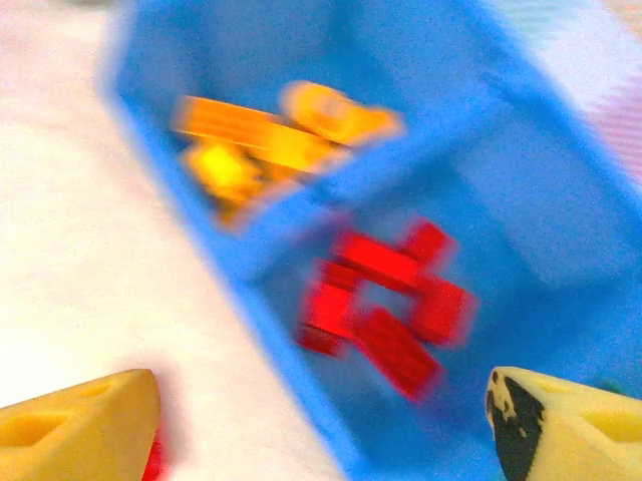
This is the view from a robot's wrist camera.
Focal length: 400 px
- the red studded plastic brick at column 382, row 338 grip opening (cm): 3.3
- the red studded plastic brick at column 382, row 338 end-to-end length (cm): 6.3
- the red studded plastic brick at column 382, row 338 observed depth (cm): 28.1
